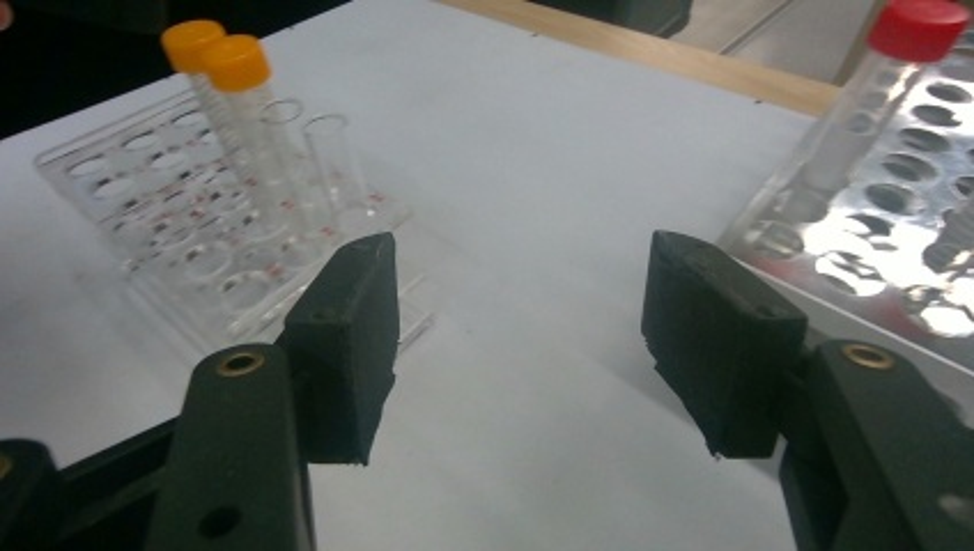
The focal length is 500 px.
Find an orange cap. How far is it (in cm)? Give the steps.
Location: (235, 63)
Endpoints: (209, 77), (262, 50)
Apparent span = √((262 − 209)² + (77 − 50)²) = 59 px
Actual span ≈ 2.0 cm
Distance = focal length × actual span / apparent span = 500 × 2.0 / 59 = 16.9 cm
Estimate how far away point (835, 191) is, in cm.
18.2
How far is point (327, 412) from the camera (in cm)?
7.7
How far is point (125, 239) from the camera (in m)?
0.19
